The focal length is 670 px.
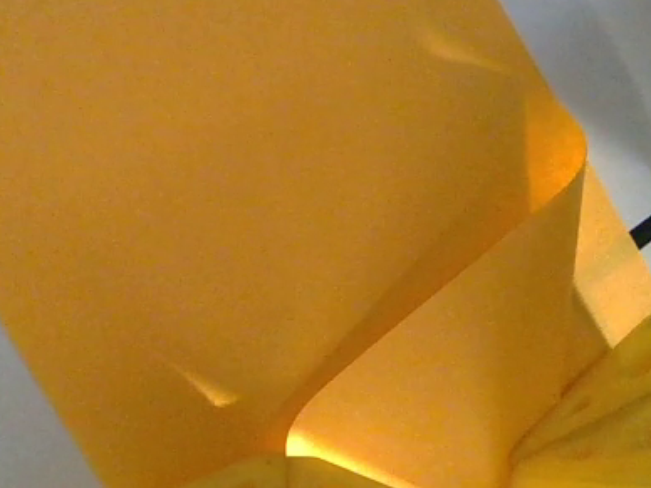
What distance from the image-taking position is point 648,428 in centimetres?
9.0

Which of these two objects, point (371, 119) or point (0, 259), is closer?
point (0, 259)

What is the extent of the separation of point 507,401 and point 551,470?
1.4cm

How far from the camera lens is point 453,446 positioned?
0.105 m

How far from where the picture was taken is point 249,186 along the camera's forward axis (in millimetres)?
99

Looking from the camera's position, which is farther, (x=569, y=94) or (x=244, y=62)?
(x=569, y=94)

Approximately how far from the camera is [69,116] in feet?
0.297

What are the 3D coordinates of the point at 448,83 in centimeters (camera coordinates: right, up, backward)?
(2.1, 2.7, -11.5)

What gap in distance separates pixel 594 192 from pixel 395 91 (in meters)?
0.042

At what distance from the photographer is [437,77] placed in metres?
0.114

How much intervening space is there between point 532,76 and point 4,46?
88mm

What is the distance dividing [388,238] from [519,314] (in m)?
0.026

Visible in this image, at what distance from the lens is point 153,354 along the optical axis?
9.1 cm

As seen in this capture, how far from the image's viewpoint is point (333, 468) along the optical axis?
86mm

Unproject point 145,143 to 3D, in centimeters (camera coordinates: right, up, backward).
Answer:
(-2.6, 1.5, -9.4)

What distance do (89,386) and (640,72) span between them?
0.114 m

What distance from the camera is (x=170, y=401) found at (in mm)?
91

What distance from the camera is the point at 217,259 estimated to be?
9.6cm

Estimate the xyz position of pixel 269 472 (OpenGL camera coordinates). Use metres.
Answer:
(-0.007, -0.029, -0.083)

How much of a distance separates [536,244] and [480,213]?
0.45 inches
